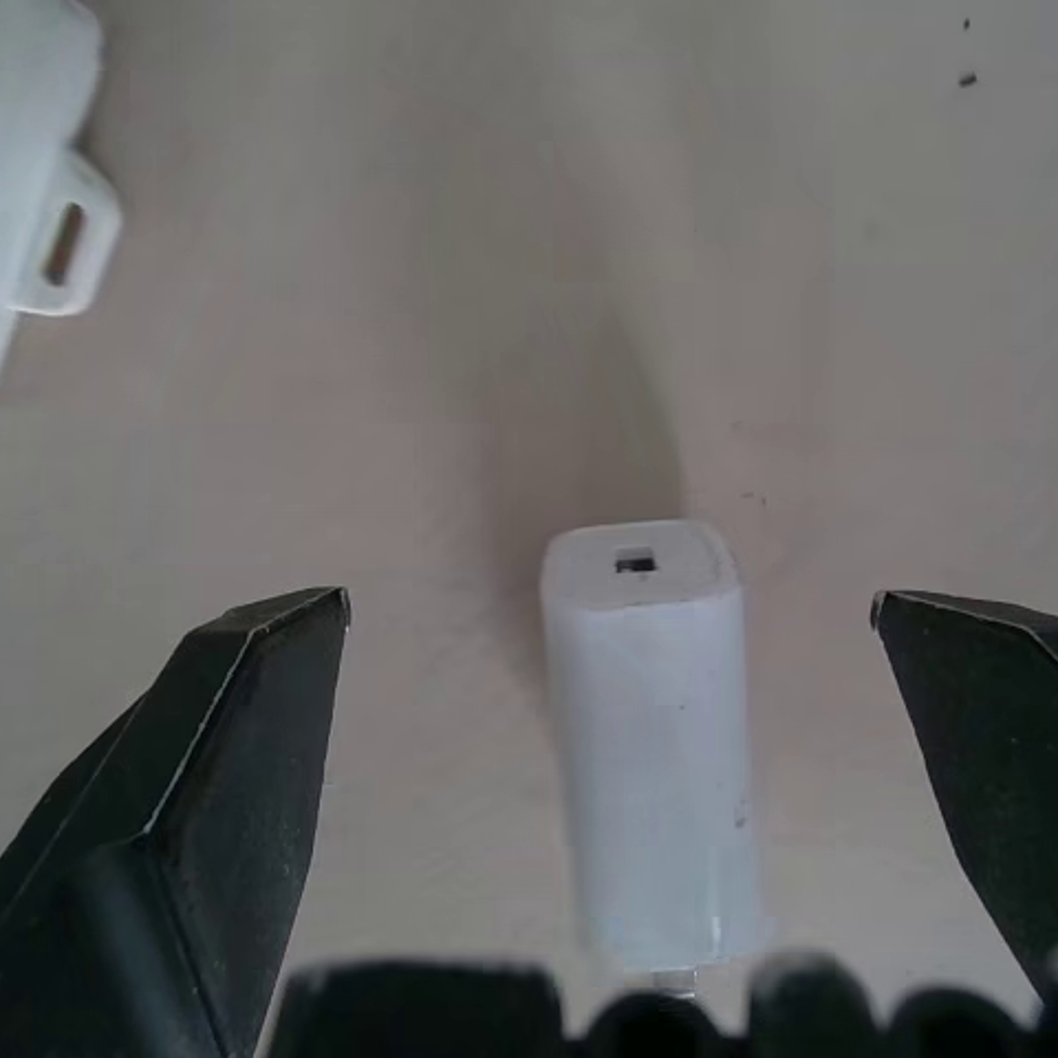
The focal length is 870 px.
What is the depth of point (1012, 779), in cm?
7.9
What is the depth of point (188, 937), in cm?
6.1
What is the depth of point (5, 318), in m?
0.125
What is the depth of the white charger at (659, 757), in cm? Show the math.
Real size ≈ 2.3 cm
Endpoints: (559, 766), (746, 750)
Size in the image = sqrt((746 - 559)^2 + (766 - 750)^2) = 188 px
Distance from the camera = focal length * real size / size in the image = 870 * 2.3 / 188 = 10.6 cm
